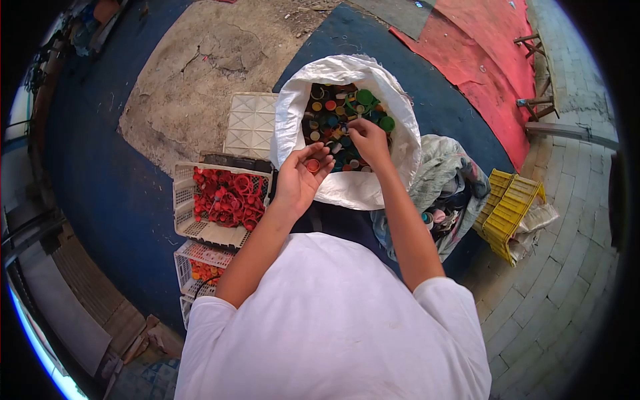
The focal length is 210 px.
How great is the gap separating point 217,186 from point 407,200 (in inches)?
33.90

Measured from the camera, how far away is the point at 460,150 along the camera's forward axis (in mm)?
721

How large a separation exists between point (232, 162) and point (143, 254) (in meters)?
1.884

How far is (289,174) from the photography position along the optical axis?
359 mm

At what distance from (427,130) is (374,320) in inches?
56.71

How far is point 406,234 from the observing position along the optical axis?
359 mm

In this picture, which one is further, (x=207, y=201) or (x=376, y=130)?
(x=207, y=201)

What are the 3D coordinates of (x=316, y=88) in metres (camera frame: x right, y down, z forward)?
(0.010, -0.376, 0.608)

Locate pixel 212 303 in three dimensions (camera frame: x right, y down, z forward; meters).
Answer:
(-0.176, 0.178, 0.293)

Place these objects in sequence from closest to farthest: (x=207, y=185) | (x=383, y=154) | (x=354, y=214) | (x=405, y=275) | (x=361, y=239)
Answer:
(x=405, y=275), (x=383, y=154), (x=361, y=239), (x=354, y=214), (x=207, y=185)

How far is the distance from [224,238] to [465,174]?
1.128 meters

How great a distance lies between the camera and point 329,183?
19.10 inches

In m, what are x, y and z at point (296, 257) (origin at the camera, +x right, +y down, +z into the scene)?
(-0.030, 0.097, 0.345)

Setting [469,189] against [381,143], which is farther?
[469,189]

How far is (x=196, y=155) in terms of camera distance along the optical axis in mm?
1306

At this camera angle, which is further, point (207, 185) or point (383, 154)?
point (207, 185)

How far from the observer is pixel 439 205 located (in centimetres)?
80.8

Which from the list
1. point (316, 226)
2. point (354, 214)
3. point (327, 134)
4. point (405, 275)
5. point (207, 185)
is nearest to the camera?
point (405, 275)

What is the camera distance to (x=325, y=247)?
0.381 metres

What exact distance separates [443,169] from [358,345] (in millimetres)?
644

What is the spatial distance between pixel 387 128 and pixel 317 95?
254mm

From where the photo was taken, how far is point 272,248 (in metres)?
0.357

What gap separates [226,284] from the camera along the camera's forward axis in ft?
1.121
